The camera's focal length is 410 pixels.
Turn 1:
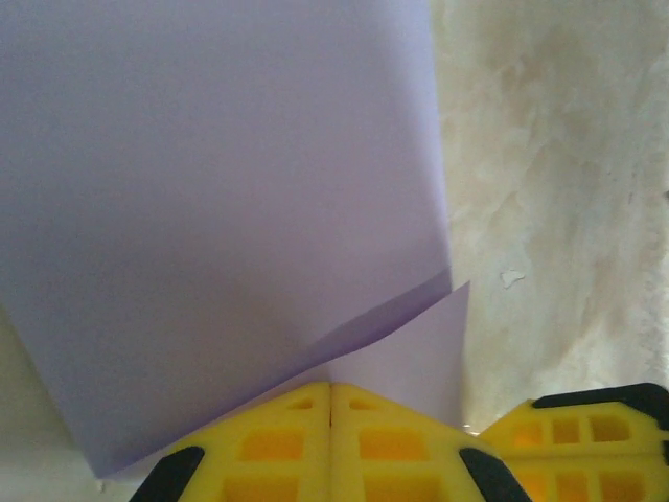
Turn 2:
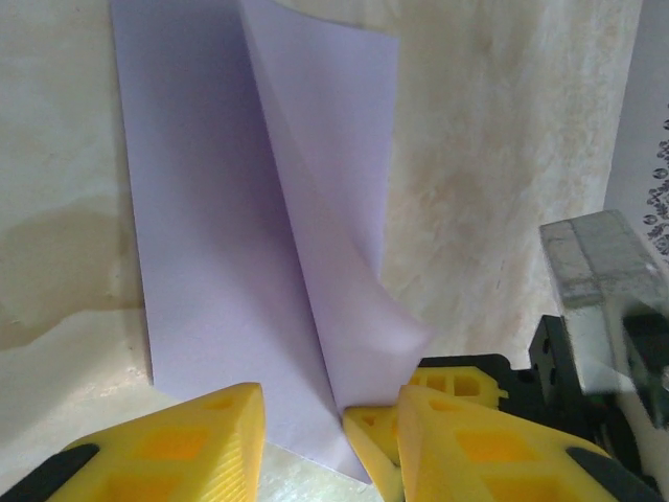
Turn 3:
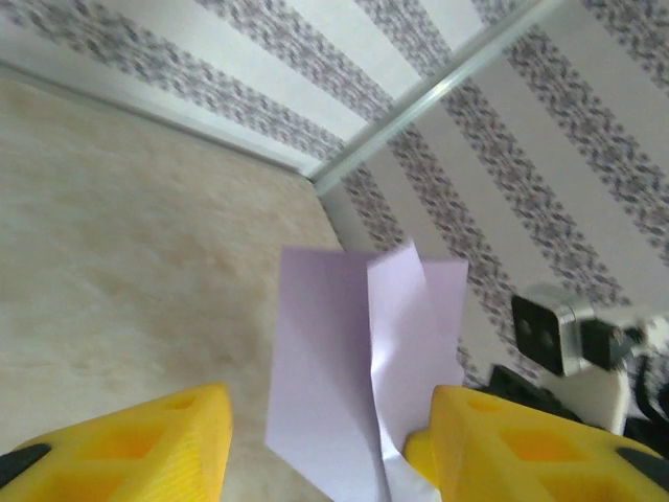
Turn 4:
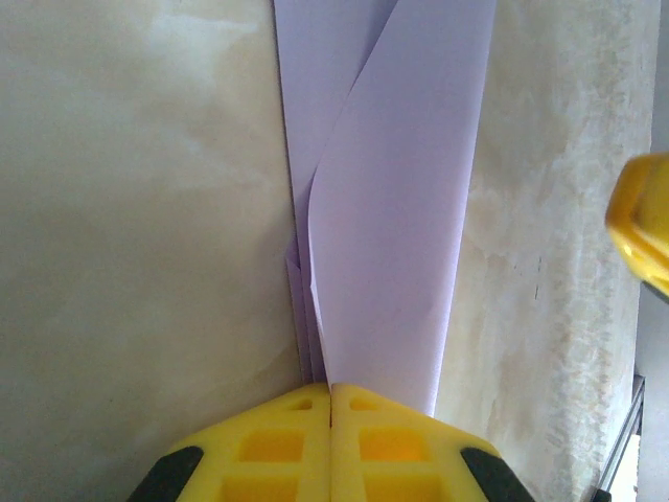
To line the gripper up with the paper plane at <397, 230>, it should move 0.016 meters right and 0.033 meters up.
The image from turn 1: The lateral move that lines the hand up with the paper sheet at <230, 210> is 0.020 meters left.
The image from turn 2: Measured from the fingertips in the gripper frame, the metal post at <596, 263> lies 0.070 meters right, 0.022 meters up and 0.028 meters forward.
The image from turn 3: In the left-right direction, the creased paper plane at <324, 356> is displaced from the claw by 0.003 meters left.
